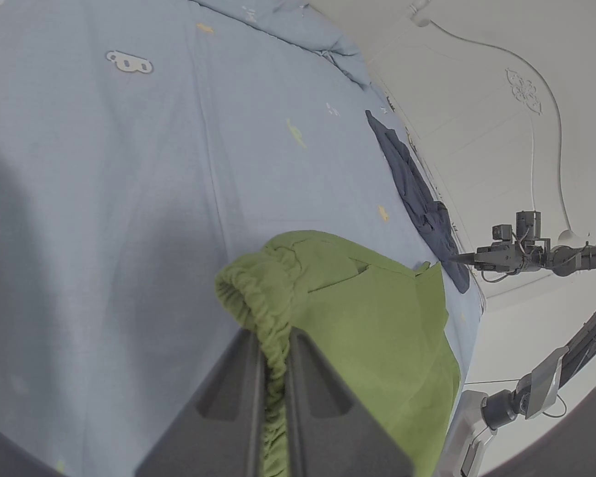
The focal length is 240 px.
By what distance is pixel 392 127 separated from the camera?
0.824 metres

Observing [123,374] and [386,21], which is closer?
[123,374]

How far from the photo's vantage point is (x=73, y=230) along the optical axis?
0.108 m

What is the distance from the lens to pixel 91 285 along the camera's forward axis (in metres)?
0.109

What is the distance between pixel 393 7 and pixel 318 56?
3.168ft

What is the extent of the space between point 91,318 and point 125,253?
0.045 m

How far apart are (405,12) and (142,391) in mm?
1620

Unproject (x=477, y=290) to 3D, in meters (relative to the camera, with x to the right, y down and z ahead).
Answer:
(0.708, 0.224, 0.823)

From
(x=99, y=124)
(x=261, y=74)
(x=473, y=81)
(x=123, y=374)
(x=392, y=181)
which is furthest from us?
(x=473, y=81)

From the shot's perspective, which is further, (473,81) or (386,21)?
(386,21)

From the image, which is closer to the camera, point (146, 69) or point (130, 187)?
point (130, 187)

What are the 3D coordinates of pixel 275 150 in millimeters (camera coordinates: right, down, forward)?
(-27, -106, 272)

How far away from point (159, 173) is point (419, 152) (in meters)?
1.095

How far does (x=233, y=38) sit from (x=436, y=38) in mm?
1083

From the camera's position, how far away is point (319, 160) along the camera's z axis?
1.107 feet

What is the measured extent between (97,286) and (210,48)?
334 mm

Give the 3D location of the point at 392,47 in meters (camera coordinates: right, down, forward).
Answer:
(0.518, -0.961, 0.951)

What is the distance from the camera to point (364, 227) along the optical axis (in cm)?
35.4

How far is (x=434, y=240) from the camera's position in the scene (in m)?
0.555

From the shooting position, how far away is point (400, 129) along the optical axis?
0.914m

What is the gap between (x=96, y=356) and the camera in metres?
0.099

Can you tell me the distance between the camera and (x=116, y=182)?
13.5 centimetres

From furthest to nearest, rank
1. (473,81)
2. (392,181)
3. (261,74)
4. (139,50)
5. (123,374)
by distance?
(473,81), (392,181), (261,74), (139,50), (123,374)
